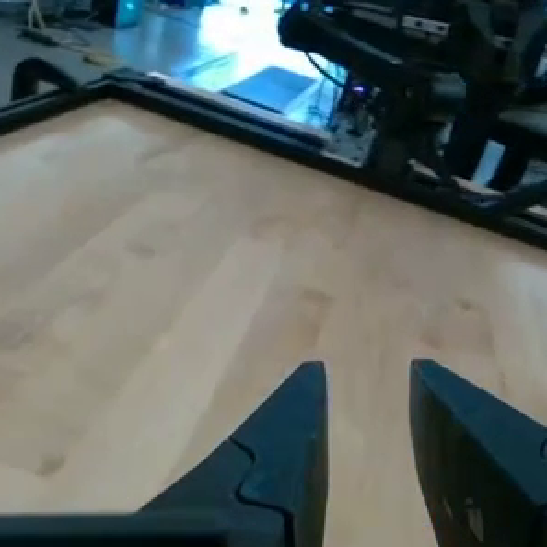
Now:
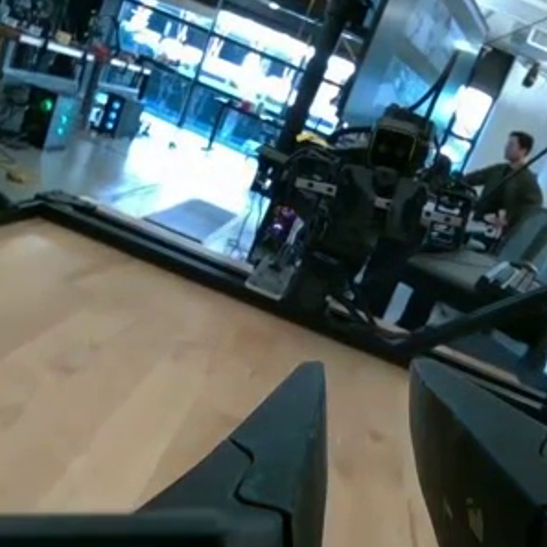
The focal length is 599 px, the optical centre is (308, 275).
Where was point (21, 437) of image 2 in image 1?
[107, 320]
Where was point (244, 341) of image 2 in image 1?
[323, 213]
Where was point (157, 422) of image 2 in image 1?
[238, 300]
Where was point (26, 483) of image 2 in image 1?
[115, 363]
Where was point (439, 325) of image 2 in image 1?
[533, 184]
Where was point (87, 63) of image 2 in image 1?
out of view
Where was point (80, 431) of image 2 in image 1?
[163, 312]
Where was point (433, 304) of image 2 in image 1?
[527, 162]
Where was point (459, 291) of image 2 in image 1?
out of view
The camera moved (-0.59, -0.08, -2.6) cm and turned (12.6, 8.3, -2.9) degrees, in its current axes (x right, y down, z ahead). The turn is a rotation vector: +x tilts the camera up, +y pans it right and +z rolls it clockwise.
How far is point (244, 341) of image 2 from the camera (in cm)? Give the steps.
In image 1: (323, 213)
Lens distortion: small
Without the rotation = (323, 213) rotated by (-12.6, -8.3, 2.9) degrees = (235, 344)
Parallax in x = 235 - 244 = -9 px, too small to triangulate
Estimated depth ≈ 65.2 cm
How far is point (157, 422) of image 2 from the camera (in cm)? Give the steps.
In image 1: (238, 300)
Lens distortion: small
Without the rotation = (238, 300) rotated by (-12.6, -8.3, 2.9) degrees = (139, 432)
Parallax in x = 139 - 157 = -18 px
Pixels from centre = 139 - 308 = -169 px
Depth = (focal length * move right - pixels from centre * move ahead) / parallax = (599 * (-0.59) - (-169) * (-2.6)) / (-18) = (-353.41 - 439.4) / (-18) = -792.81 / (-18) = 44.0 cm
